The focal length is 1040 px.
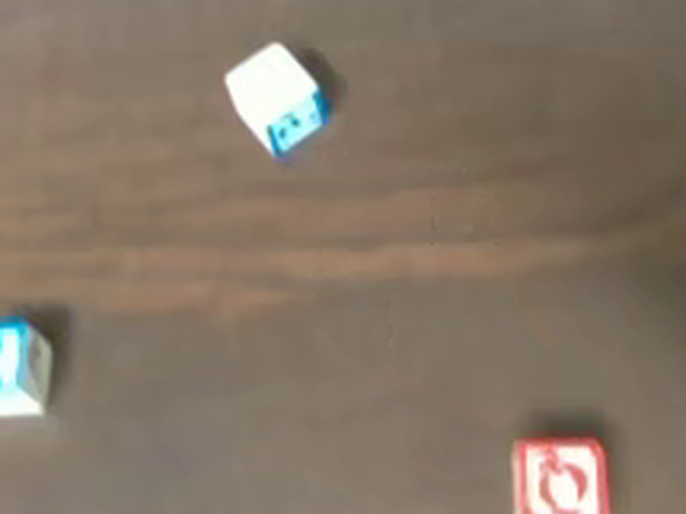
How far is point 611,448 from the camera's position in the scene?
0.40 m

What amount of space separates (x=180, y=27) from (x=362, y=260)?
15.5 centimetres

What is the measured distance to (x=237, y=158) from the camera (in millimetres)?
472

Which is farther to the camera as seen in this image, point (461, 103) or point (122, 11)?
point (122, 11)

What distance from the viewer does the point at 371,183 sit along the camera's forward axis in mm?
458

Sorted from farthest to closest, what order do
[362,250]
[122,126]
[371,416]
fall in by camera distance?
[122,126] → [362,250] → [371,416]

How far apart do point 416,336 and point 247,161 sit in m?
0.11

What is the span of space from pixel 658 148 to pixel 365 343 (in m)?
0.15

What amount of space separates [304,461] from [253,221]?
0.362ft

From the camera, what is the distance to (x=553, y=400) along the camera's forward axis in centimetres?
41.0

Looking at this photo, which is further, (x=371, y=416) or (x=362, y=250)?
(x=362, y=250)

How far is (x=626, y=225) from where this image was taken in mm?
436

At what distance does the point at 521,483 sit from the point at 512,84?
18.7 centimetres

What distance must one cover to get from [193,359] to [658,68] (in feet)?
0.78

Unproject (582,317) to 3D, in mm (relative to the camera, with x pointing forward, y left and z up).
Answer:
(422, -96, -25)

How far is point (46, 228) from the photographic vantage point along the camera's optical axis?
0.47 meters

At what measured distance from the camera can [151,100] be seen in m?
0.49

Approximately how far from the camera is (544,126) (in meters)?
0.46

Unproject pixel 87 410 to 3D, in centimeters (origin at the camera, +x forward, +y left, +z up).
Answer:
(43.0, 10.8, -6.5)

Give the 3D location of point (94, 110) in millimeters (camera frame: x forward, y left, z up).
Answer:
(492, 119, 70)

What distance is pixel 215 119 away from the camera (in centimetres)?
48.1

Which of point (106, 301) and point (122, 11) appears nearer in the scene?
point (106, 301)

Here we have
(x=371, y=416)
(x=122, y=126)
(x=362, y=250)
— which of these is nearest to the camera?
(x=371, y=416)
